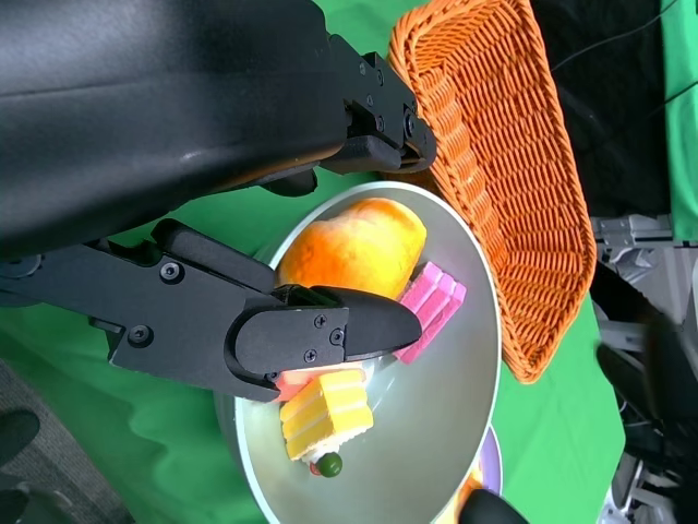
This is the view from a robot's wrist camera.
the point at (98, 24) depth: 62 millimeters
farther object (the point at (97, 348) | the point at (250, 126)): The point at (97, 348)
farther from lens, the point at (456, 409) or the point at (177, 489): The point at (456, 409)
estimated depth of the point at (509, 340): 314 millimeters
